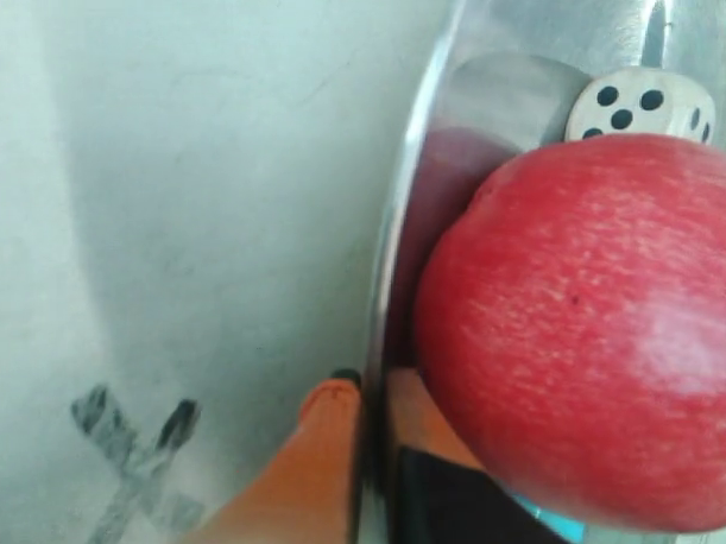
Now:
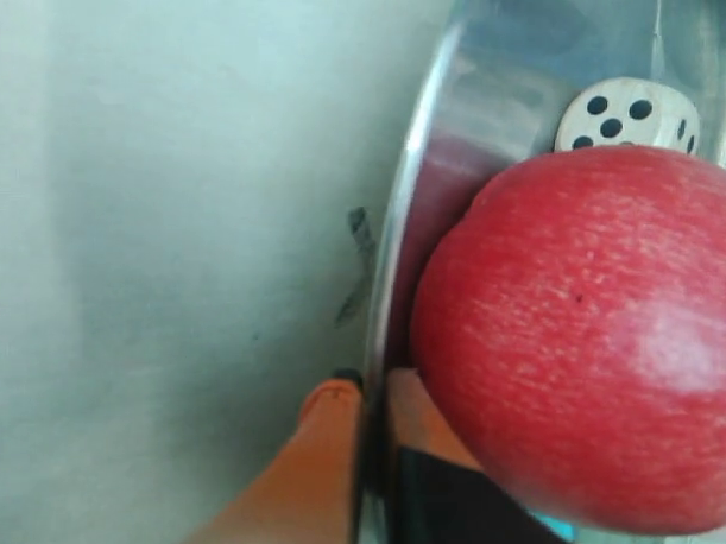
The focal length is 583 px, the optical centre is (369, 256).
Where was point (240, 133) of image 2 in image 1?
out of view
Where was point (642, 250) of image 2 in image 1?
moved
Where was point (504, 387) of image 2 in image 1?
moved
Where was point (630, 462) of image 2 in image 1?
moved
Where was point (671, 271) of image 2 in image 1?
moved
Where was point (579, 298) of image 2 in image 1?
moved
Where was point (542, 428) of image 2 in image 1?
moved
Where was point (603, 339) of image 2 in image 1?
moved
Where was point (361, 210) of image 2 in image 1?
[94, 393]
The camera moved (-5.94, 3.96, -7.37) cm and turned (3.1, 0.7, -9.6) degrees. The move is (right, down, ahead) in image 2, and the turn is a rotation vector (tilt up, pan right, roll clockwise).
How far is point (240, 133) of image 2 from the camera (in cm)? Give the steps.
Match in image 1: out of view, so can't triangulate
Estimated depth ≈ 15.7 cm
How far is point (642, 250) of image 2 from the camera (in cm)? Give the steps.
Match in image 1: it moved, so can't triangulate
Estimated depth ≈ 10.5 cm
